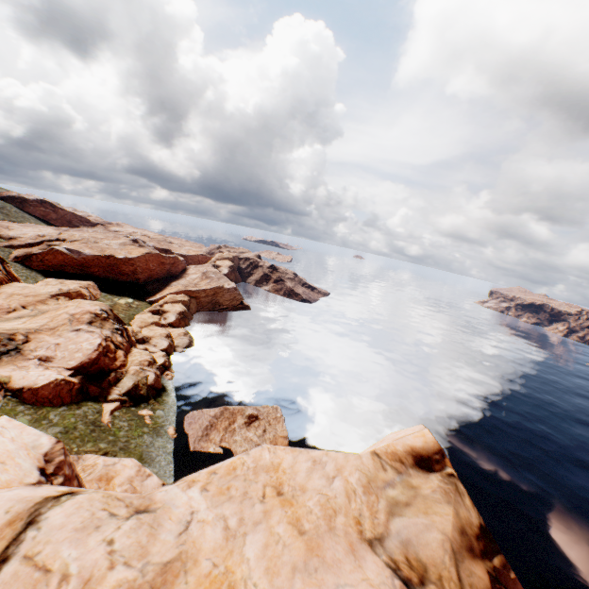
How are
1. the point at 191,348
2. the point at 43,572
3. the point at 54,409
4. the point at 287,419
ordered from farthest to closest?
the point at 191,348, the point at 287,419, the point at 54,409, the point at 43,572

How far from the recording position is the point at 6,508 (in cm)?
698

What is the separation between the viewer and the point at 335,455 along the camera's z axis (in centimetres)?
1194

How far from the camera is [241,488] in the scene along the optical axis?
10.2m

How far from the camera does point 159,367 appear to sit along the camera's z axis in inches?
1772

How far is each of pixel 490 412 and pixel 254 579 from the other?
67.1m

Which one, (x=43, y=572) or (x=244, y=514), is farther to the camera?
(x=244, y=514)

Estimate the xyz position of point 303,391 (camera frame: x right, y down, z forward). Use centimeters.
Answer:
(154, 1704, 5265)

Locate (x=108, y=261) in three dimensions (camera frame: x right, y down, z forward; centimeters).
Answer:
(-4494, -761, 7247)

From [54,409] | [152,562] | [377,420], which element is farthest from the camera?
[377,420]

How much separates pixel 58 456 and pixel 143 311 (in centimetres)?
6026

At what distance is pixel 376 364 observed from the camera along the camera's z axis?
7001cm

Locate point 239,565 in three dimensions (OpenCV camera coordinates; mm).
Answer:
(-1395, 6864, 7582)

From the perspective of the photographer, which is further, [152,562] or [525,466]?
[525,466]

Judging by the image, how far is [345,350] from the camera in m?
74.4

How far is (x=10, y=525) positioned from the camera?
21.8 feet

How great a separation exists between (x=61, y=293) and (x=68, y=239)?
31.4 metres

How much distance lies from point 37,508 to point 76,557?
1811 mm

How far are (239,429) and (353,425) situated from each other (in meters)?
18.0

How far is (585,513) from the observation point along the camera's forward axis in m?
38.9

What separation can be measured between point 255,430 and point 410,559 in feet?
109

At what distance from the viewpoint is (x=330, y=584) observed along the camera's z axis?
7.55 m

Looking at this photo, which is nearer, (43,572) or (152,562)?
(43,572)
